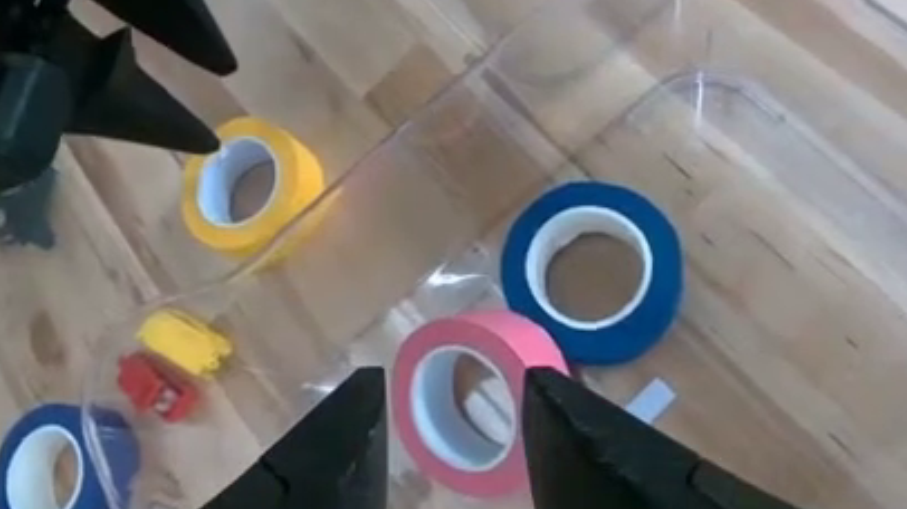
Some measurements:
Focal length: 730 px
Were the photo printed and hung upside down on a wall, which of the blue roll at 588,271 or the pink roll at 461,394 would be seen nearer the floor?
the blue roll
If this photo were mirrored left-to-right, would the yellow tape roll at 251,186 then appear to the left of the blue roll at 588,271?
no
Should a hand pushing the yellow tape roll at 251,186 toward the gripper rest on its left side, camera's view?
yes
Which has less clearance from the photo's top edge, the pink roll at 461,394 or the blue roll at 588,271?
the blue roll
